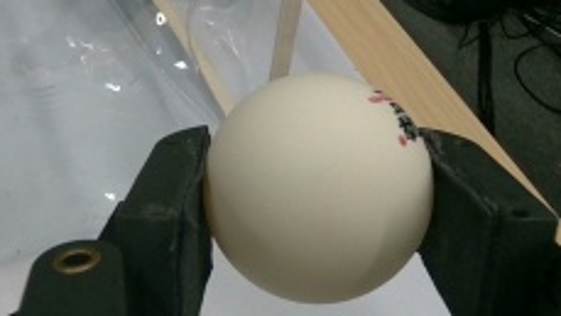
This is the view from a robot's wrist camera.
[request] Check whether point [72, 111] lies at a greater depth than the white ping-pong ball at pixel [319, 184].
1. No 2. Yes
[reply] 2
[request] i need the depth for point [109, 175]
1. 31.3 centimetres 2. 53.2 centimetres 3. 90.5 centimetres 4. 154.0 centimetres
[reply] 1
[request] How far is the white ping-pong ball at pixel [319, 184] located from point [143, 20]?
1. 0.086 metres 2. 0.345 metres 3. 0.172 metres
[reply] 2
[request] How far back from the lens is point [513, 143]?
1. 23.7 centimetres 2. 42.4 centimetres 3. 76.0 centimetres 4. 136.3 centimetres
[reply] 4
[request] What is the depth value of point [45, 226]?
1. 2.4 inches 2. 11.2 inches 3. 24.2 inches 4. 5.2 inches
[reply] 2
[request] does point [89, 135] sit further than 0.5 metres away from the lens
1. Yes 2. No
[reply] 2
